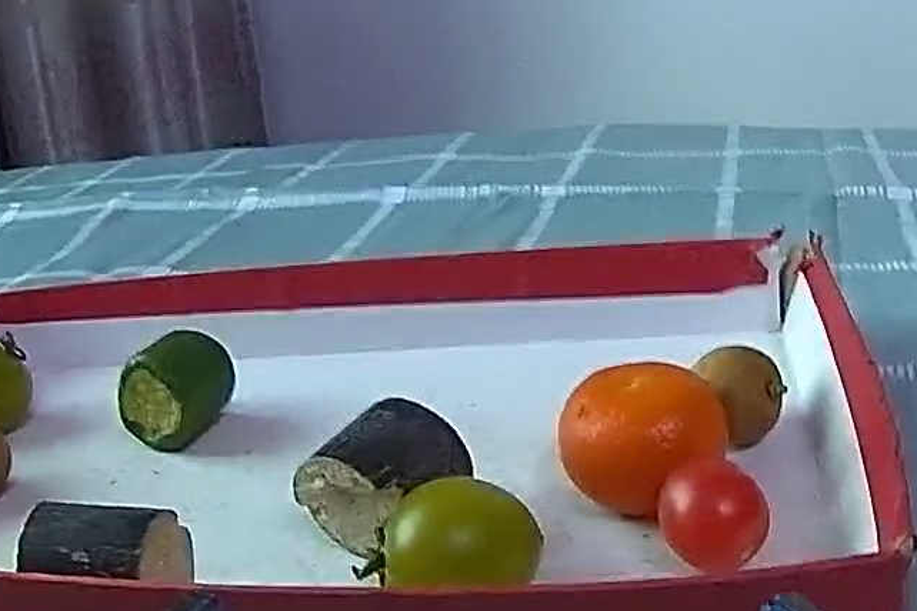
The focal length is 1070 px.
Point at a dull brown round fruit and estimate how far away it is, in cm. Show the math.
Position in the image: (747, 381)
Endpoints: (724, 347), (768, 432)
Size in pixels = sqrt((768 - 724)^2 + (432 - 347)^2) = 96 px
Real size ≈ 2.7 cm
Depth = focal length * real size / size in pixels = 1070 * 2.7 / 96 = 30.1 cm
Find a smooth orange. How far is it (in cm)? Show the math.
Position in the image: (636, 420)
Endpoints: (577, 485), (699, 376)
Size in pixels = sqrt((699 - 577)^2 + (485 - 376)^2) = 164 px
Real size ≈ 4.3 cm
Depth = focal length * real size / size in pixels = 1070 * 4.3 / 164 = 28.1 cm
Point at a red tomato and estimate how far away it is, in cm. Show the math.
Position in the image: (707, 511)
Endpoints: (674, 553), (750, 477)
Size in pixels = sqrt((750 - 674)^2 + (553 - 477)^2) = 107 px
Real size ≈ 2.5 cm
Depth = focal length * real size / size in pixels = 1070 * 2.5 / 107 = 25.0 cm
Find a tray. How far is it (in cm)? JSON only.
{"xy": [493, 337], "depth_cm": 38.2}
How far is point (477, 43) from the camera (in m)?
1.299
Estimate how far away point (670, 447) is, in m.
0.265
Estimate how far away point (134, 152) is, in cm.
135.7
